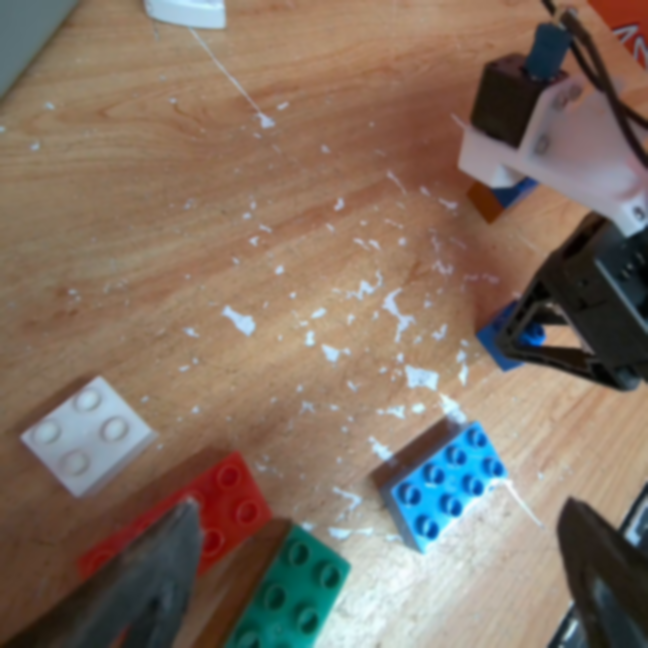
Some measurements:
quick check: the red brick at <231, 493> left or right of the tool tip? Left.
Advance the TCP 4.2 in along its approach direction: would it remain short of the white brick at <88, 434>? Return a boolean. False
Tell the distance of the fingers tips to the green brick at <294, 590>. ~3.4 in.
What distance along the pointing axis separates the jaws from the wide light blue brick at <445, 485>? ~2.7 in.
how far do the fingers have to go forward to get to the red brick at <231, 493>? ~1.7 in.
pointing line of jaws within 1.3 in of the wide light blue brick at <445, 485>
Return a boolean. False
